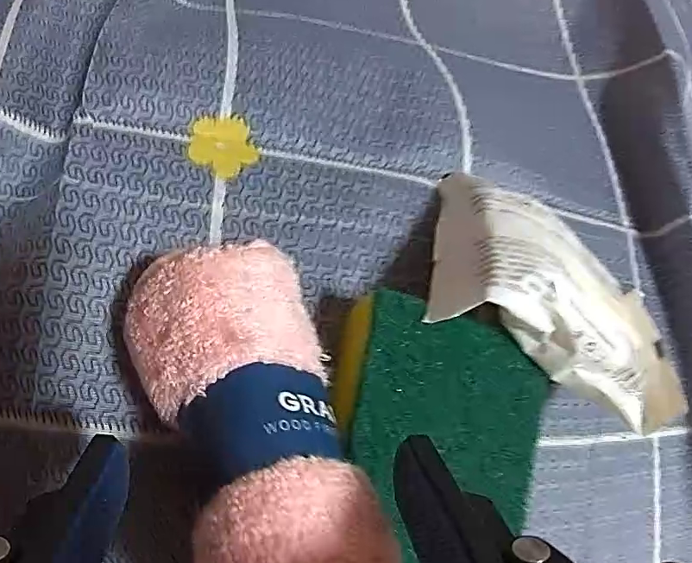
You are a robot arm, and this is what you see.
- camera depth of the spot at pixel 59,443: 13.3 cm
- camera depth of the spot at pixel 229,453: 10.6 cm
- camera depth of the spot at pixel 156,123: 17.6 cm
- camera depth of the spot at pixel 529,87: 27.3 cm
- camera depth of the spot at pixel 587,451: 20.2 cm
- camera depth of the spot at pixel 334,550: 9.1 cm
